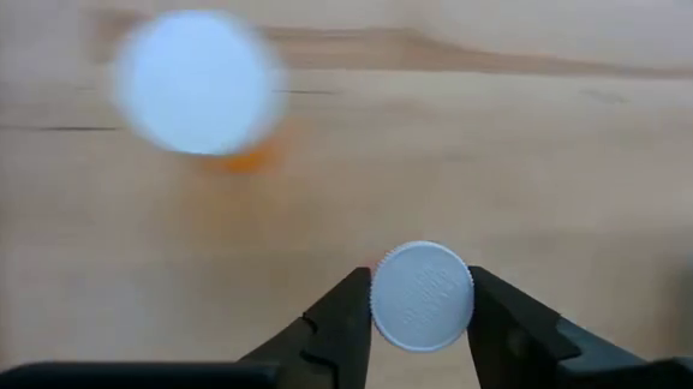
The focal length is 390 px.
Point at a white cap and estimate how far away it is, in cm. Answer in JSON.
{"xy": [423, 293], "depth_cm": 9.9}
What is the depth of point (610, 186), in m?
0.24
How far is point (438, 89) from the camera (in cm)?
21.7
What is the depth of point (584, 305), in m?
0.23
